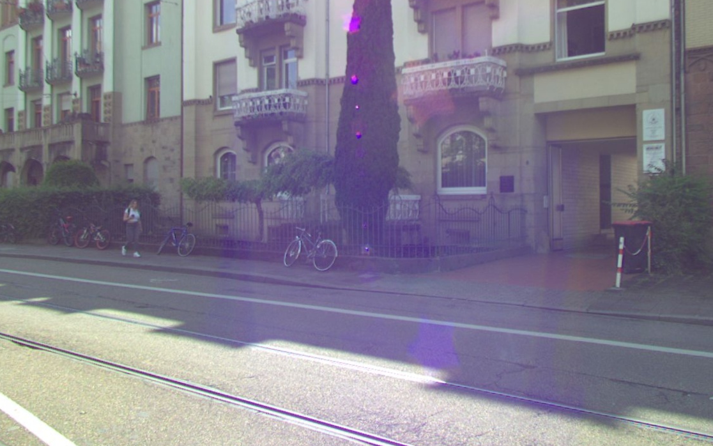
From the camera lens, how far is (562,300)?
10.6 m

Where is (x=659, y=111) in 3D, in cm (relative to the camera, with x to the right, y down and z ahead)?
(752, -271, 1572)

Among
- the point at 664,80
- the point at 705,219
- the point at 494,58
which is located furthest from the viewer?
the point at 494,58

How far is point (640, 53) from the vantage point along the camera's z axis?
52.2ft

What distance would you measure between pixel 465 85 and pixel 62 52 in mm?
25813

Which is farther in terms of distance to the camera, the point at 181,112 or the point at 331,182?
the point at 181,112

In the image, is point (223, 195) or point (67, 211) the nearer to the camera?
point (223, 195)

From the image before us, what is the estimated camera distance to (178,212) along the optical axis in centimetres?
2810

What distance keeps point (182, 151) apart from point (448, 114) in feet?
44.0

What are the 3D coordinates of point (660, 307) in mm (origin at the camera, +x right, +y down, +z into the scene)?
(4588, 1225, 9698)

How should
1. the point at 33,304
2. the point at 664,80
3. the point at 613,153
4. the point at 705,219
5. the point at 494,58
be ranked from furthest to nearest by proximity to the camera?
1. the point at 613,153
2. the point at 494,58
3. the point at 664,80
4. the point at 705,219
5. the point at 33,304

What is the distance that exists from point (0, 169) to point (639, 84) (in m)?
32.9

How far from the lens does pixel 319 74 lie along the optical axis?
896 inches

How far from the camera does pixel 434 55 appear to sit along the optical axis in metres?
18.1

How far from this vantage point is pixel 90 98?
106 ft

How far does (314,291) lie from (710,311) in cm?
652

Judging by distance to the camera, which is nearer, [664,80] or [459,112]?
[664,80]

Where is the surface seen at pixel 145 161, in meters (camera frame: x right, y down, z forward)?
(-9.89, -2.79, 29.70)

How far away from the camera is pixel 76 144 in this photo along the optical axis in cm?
2958

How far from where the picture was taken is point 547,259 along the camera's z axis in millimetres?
16754

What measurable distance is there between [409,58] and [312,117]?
4.46 meters

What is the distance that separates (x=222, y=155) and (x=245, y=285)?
1466cm

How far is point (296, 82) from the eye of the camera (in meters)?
23.0
